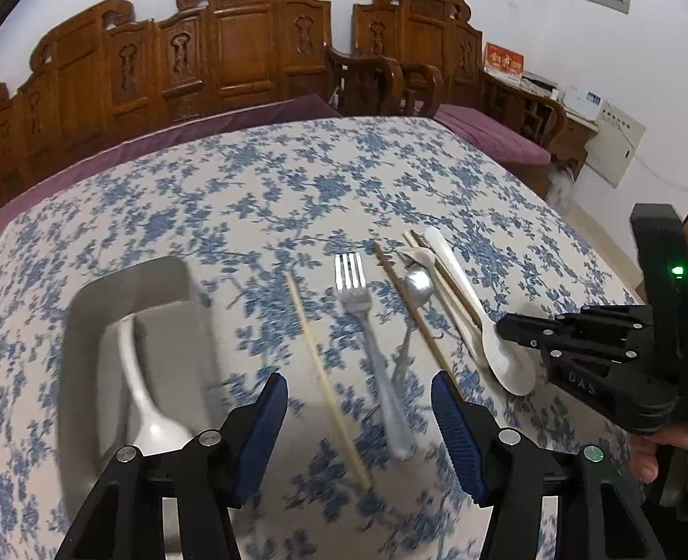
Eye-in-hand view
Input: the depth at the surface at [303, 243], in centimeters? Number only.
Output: 30.9
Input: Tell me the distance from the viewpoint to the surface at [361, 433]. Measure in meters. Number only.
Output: 0.188
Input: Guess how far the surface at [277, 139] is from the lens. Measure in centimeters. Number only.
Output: 50.2
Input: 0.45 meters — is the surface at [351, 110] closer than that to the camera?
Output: No.
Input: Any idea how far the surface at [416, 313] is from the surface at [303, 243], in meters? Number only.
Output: 0.134
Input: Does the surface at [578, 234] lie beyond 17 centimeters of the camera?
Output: Yes.
